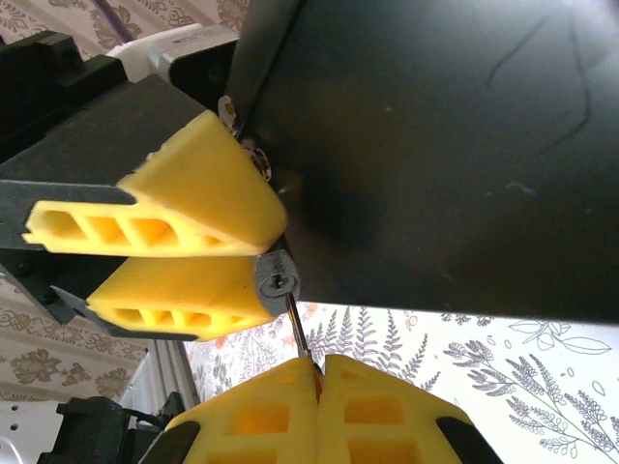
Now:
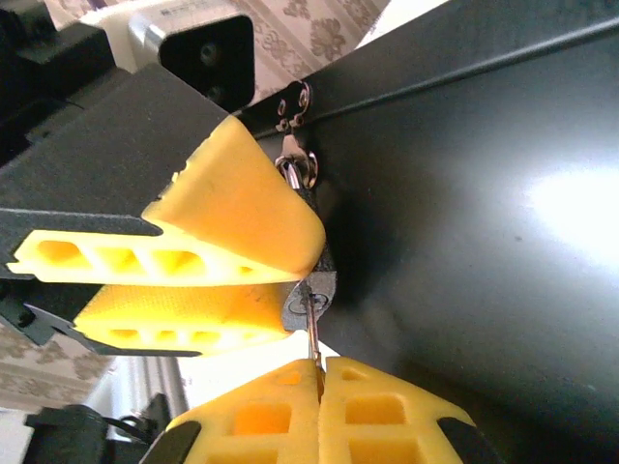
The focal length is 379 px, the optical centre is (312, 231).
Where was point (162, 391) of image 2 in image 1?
[176, 389]
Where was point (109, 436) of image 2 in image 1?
[130, 426]
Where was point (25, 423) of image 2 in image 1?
[57, 411]
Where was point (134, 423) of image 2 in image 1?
[152, 420]
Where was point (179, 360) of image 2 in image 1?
[189, 360]
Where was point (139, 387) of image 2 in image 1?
[156, 393]
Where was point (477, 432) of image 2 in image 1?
on the gripper
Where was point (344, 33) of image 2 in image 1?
hidden
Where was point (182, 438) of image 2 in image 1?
on the gripper
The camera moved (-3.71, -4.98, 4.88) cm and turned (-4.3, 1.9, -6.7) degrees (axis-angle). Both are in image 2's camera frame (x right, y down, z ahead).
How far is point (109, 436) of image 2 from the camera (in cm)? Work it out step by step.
Same point in image 1: (130, 426)
Lens distortion: small
With the camera's turn undone = (130, 426) rotated by (4.3, -1.9, 6.7) degrees = (101, 372)
Disparity in y = 372 − 436 = -64 px
Pixels from centre = 372 − 231 = 141 px
Depth = (focal length × move down − pixels from centre × move ahead) ÷ disparity = (379 × (-4.98) − 141 × 4.88) ÷ (-64) = (-1887.42 − 688.08) ÷ (-64) = -2575.5 ÷ (-64) = 40.2 cm
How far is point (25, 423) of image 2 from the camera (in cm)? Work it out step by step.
Same point in image 1: (57, 411)
Lens distortion: small
With the camera's turn undone = (57, 411) rotated by (4.3, -1.9, 6.7) degrees = (29, 350)
Disparity in y = 350 − 423 = -73 px
Pixels from centre = 350 − 231 = 119 px
Depth = (focal length × move down − pixels from centre × move ahead) ÷ disparity = (379 × (-4.98) − 119 × 4.88) ÷ (-73) = (-1887.42 − 580.72) ÷ (-73) = -2468.14 ÷ (-73) = 33.8 cm
